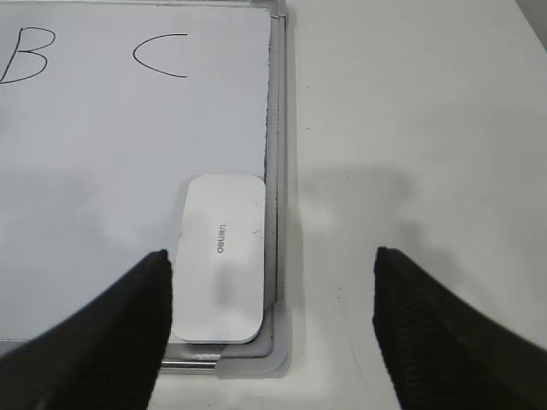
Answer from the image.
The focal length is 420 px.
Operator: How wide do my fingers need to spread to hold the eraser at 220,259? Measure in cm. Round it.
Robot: 6
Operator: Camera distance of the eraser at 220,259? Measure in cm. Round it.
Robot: 29
